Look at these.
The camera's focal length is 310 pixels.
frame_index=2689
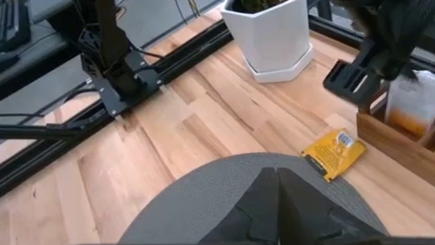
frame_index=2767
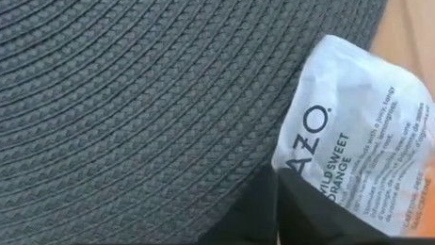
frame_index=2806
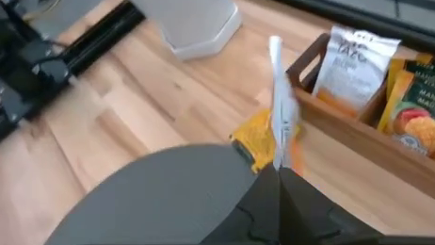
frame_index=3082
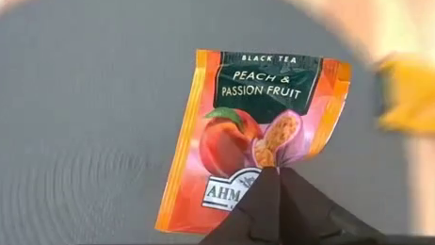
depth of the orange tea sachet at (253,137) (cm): 12
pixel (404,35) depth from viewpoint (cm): 25
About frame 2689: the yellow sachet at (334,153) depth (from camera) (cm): 40
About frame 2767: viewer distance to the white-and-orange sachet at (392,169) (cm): 10
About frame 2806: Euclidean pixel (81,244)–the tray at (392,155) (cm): 35
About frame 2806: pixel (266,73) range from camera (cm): 40
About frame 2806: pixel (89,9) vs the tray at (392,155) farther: pixel (89,9)
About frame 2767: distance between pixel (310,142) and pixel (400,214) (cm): 4
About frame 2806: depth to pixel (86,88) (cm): 55
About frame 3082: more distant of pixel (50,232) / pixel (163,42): pixel (163,42)
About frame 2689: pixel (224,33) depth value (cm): 70
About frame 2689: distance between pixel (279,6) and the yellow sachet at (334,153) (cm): 23
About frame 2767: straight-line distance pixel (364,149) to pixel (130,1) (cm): 10
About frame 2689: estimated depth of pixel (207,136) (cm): 52
